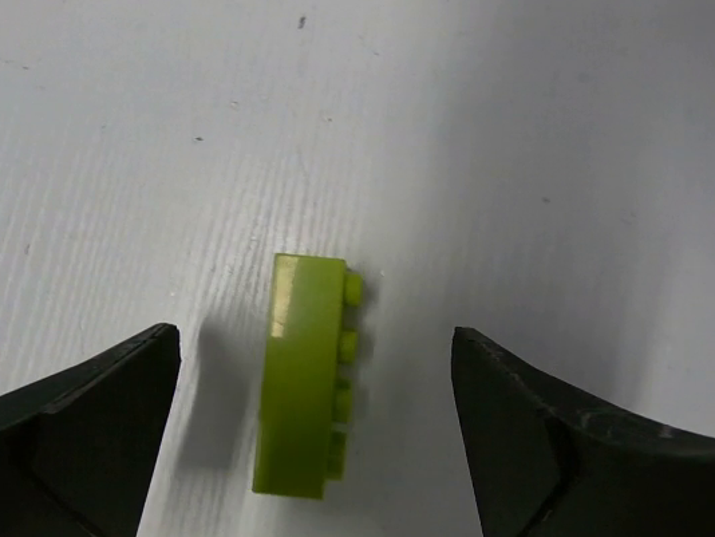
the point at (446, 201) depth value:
6.7 in
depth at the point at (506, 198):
6.7 in
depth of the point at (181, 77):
6.8 in
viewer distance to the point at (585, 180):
6.7 in
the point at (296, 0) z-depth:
6.9 in
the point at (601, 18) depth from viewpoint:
6.8 in
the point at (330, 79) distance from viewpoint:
6.8 in
